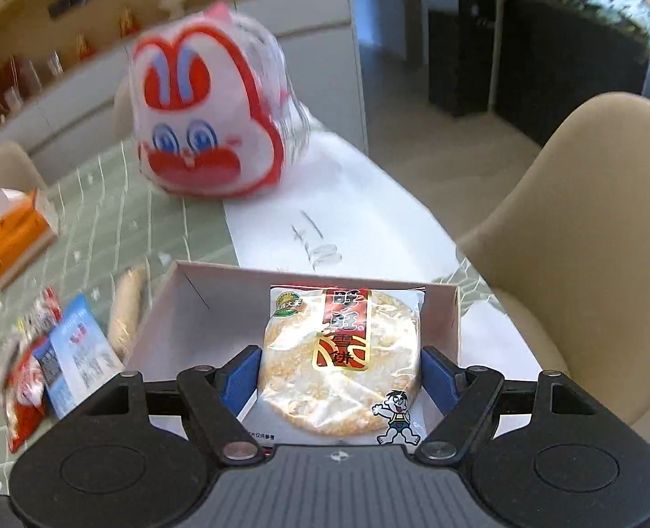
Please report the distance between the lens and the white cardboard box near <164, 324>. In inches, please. 8.5 inches.
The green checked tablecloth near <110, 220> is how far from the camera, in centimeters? 39.8 centimeters.
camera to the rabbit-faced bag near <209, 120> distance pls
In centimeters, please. 29.3 centimeters.
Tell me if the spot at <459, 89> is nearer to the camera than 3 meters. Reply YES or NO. YES.
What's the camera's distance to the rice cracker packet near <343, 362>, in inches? 5.2 inches.
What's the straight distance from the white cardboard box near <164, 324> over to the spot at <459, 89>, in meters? 2.117 meters.
